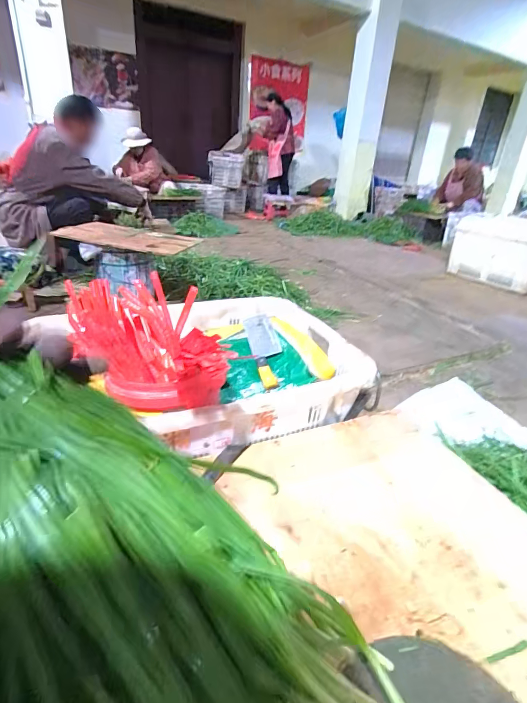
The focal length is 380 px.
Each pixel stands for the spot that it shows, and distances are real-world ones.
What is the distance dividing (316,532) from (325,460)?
0.15 m

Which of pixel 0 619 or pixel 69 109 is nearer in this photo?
pixel 0 619

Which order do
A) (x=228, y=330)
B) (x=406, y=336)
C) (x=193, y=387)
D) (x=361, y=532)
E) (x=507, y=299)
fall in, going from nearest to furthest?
(x=361, y=532), (x=193, y=387), (x=228, y=330), (x=406, y=336), (x=507, y=299)

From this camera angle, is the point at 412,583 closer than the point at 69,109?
Yes

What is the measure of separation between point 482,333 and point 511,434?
0.74m

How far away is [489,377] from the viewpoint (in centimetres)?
136.8

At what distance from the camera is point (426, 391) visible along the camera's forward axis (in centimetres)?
119.9

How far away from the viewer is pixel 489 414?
3.707 ft

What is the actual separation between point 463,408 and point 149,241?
1.28m

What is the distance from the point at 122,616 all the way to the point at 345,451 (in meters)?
0.54

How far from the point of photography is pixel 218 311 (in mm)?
1010

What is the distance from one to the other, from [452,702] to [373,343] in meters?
1.34

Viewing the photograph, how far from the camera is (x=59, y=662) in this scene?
16.8 centimetres

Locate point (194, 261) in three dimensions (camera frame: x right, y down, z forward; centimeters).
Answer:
(-34.1, -44.3, 185.7)

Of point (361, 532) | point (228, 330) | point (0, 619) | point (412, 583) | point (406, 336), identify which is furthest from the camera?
point (406, 336)

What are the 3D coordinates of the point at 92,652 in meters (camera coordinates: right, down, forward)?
(-0.078, 0.138, 0.173)

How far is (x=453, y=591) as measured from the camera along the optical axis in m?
0.46

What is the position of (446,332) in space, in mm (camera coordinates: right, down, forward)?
(814, -83, 1679)

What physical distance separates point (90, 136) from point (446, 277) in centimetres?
205.4

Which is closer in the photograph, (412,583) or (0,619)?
(0,619)

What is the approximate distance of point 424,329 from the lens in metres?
1.66

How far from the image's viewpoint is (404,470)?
632 mm

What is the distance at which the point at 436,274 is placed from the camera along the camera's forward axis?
2317mm
